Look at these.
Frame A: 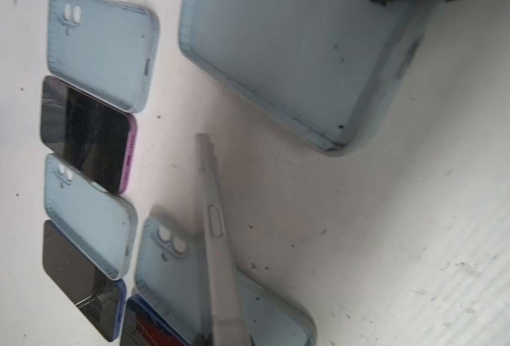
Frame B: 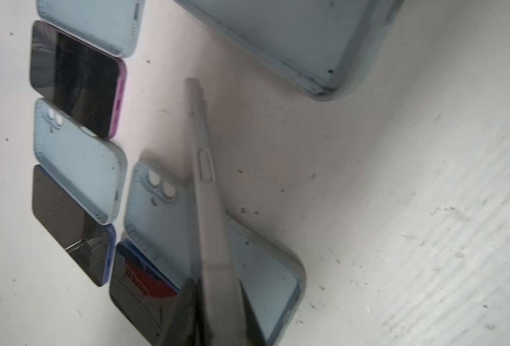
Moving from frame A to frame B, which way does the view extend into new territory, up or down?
Down
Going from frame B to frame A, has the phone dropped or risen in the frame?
Dropped
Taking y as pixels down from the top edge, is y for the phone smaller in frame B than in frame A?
Yes
